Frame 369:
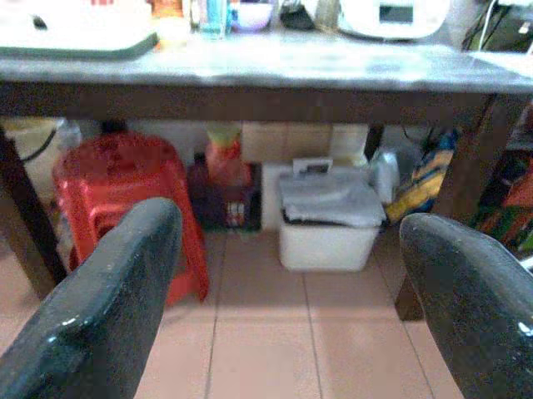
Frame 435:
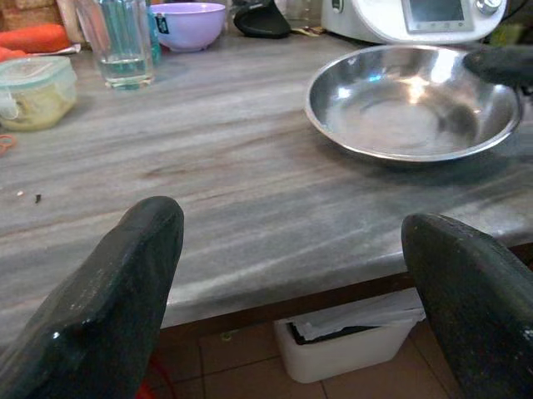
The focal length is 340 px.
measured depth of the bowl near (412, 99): 31cm
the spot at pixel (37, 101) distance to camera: 29cm
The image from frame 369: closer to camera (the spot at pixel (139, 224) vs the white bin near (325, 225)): the spot at pixel (139, 224)
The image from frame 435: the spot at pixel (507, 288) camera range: 6cm
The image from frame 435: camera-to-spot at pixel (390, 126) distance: 28cm
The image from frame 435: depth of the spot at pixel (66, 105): 32cm
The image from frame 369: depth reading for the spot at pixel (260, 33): 90cm
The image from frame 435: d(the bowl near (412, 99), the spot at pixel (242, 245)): 23cm
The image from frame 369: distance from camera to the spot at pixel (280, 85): 55cm
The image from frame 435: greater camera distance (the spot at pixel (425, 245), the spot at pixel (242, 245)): the spot at pixel (242, 245)
